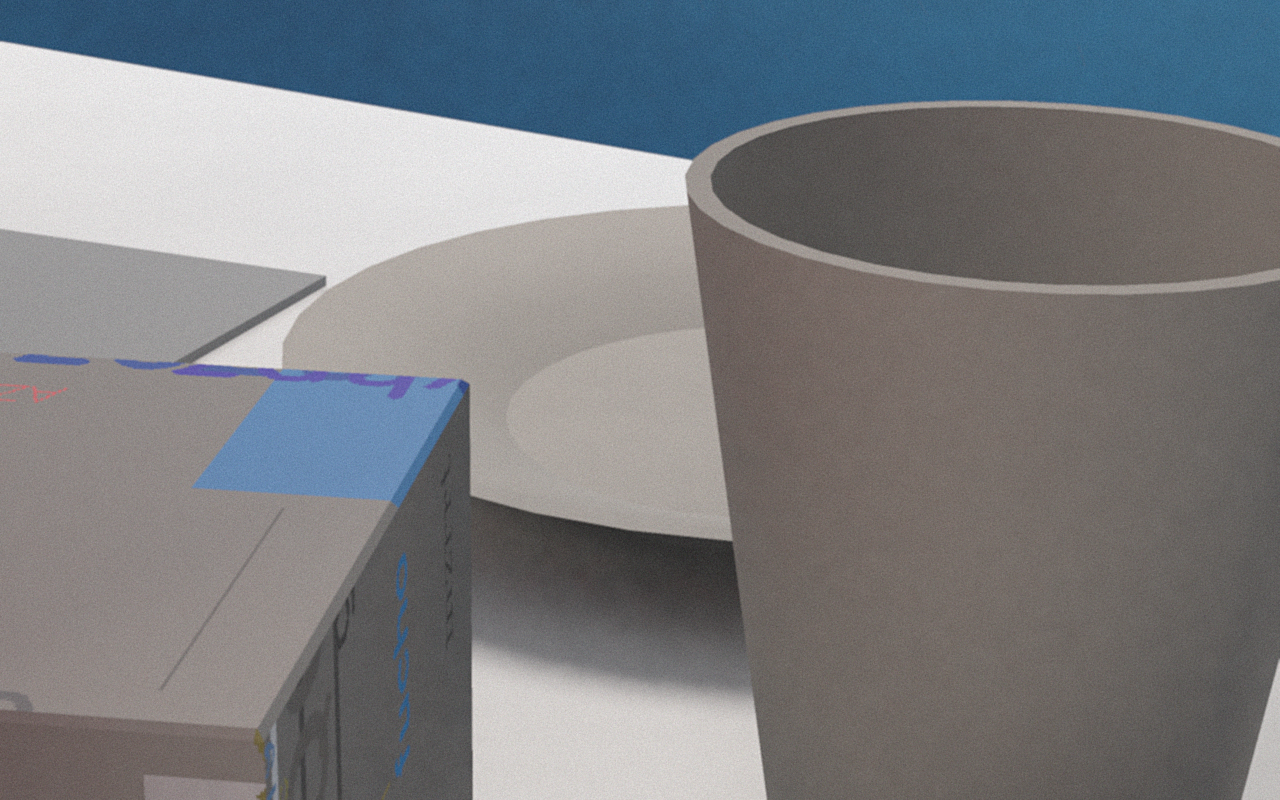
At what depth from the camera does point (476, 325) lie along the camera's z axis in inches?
20.03

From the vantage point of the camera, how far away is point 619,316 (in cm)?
52.6

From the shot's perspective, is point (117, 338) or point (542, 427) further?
point (117, 338)

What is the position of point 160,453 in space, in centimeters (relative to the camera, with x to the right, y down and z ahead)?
(-5.2, 0.6, 30.4)

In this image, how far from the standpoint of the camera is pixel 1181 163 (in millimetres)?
358

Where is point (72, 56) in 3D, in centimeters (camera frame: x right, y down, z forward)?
(-15.0, -9.1, 74.6)

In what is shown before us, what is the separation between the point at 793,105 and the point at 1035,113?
51.8 cm

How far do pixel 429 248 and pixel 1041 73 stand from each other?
346 millimetres

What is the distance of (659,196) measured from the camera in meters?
0.627

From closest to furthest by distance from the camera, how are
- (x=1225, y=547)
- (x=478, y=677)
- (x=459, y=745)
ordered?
(x=1225, y=547) < (x=459, y=745) < (x=478, y=677)

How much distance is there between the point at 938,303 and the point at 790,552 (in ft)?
0.135

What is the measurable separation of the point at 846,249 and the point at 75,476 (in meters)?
0.110

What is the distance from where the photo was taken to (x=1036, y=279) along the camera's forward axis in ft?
1.206

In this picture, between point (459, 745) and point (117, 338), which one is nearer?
point (459, 745)

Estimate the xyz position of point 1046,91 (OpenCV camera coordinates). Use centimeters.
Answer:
(12.0, -9.1, 83.2)

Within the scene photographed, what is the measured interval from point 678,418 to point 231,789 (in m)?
0.244

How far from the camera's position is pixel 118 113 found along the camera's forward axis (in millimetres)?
690

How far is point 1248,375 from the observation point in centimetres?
30.0

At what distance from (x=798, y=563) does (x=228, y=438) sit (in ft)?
0.215

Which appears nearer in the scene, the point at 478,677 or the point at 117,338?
the point at 478,677

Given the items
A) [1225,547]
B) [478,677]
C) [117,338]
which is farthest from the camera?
[117,338]

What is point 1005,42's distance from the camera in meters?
0.834

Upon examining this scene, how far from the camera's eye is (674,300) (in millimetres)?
533
